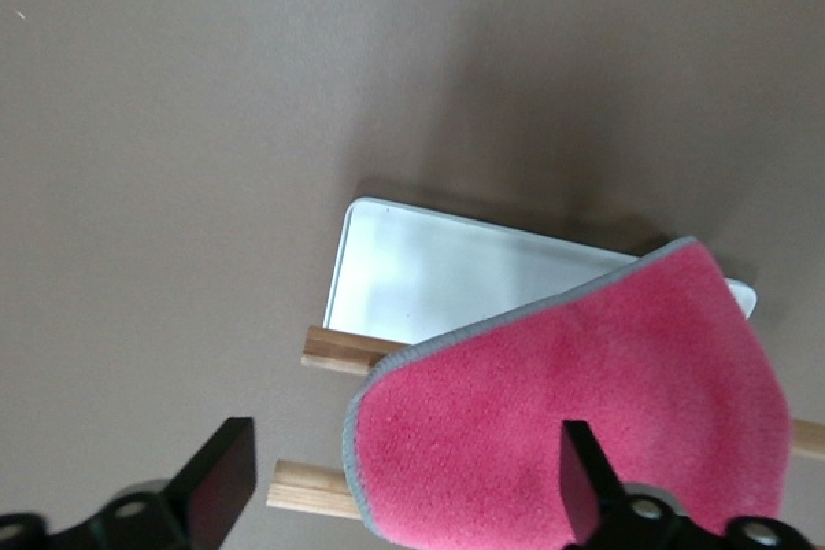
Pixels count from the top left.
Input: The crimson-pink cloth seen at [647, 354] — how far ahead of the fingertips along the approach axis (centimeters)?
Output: roughly 5.1 centimeters
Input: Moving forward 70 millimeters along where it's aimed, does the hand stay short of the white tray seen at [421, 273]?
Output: yes
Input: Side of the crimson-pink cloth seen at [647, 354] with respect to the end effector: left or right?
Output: right
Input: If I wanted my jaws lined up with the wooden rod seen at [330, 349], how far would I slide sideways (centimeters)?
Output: left by 3.0 centimeters
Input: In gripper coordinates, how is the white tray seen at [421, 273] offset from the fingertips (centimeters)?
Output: left by 0.2 centimeters / up by 2.7 centimeters / forward by 13.3 centimeters
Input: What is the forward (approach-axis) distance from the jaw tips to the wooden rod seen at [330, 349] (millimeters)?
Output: roughly 30 millimeters
